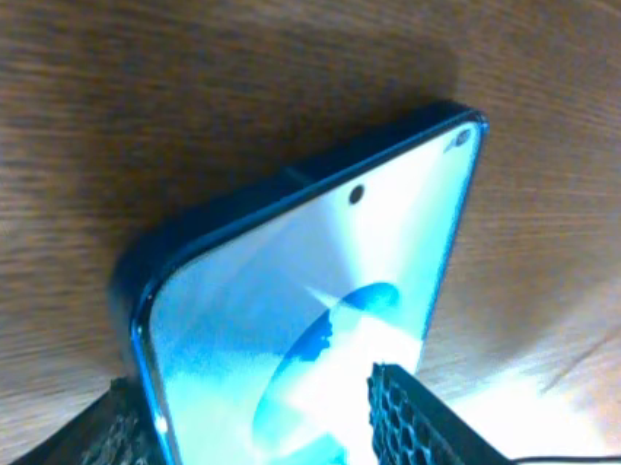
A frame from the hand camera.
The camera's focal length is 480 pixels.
Prompt: Report fingertip-to-phone near (274, 290) range. Roughly is fine. Tell me briefly.
Response: About 28 millimetres from the phone near (274, 290).

